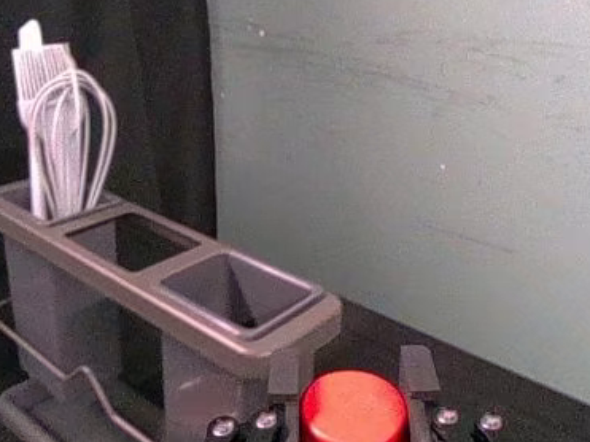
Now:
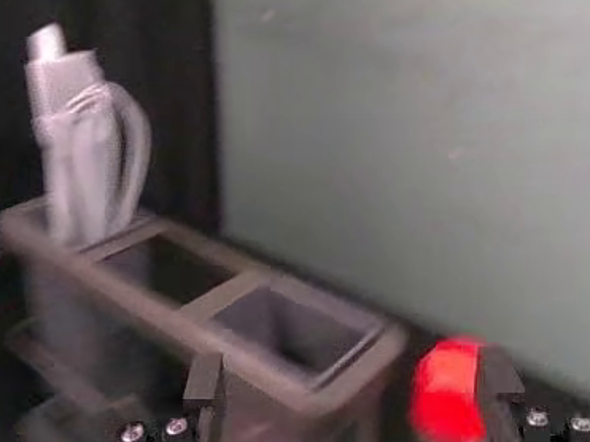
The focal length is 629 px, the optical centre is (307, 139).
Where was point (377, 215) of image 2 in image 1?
[365, 230]
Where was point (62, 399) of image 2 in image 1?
[36, 380]
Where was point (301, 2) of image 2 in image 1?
[293, 21]
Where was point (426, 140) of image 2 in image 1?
[412, 155]
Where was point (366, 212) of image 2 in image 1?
[354, 227]
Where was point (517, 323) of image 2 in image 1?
[501, 338]
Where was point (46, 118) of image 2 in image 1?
[24, 102]
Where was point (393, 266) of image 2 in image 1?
[380, 281]
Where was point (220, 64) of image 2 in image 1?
[215, 82]
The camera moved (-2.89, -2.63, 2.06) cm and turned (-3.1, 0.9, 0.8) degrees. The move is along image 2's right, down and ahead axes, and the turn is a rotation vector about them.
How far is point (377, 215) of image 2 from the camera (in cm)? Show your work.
Match in image 1: (365, 230)
Lens distortion: small
With the camera's turn undone = (365, 230) rotated by (3.1, -0.9, -0.8) degrees = (356, 195)
Disparity in x = 356 - 377 = -21 px
Pixels from centre = 356 - 307 = 49 px
Depth = (focal length · move right - pixels from centre · move ahead) / disparity = (629 · (-2.89) - 49 · 2.06) / (-21) = (-1817.81 - 100.94) / (-21) = -1918.75 / (-21) = 91.4 cm
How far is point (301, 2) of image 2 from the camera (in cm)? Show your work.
Match in image 1: (293, 21)
Lens distortion: small
With the camera's turn undone = (293, 21) rotated by (3.1, -0.9, -0.8) degrees = (281, -14)
Disparity in x = 281 - 301 = -20 px
Pixels from centre = 281 - 307 = -26 px
Depth = (focal length · move right - pixels from centre · move ahead) / disparity = (629 · (-2.89) - (-26) · 2.06) / (-20) = (-1817.81 - (-53.56)) / (-20) = -1764.25 / (-20) = 88.2 cm
